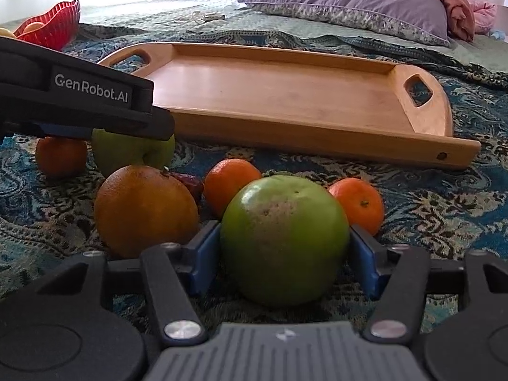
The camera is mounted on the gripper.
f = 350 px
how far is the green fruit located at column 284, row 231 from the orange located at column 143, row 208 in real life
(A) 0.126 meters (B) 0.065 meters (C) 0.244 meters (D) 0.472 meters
(B)
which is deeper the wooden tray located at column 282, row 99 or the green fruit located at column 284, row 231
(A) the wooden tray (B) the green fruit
(A)
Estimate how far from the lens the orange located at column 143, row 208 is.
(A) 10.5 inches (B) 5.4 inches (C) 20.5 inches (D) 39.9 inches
(B)
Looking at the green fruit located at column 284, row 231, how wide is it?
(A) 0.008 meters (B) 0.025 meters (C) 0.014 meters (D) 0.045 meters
(D)
